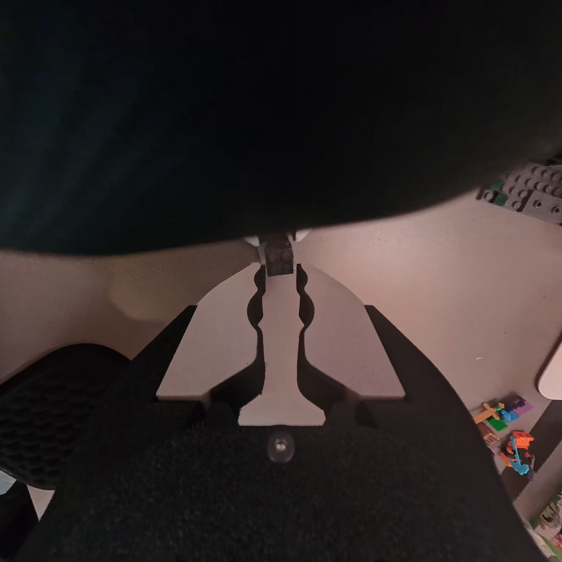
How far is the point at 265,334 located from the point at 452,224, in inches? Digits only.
6.9
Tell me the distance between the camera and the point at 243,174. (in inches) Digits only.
4.2
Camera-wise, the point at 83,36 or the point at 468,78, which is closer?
point at 83,36
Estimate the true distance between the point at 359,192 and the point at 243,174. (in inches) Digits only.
2.2
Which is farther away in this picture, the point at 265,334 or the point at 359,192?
point at 265,334
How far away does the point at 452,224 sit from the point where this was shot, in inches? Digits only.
7.2
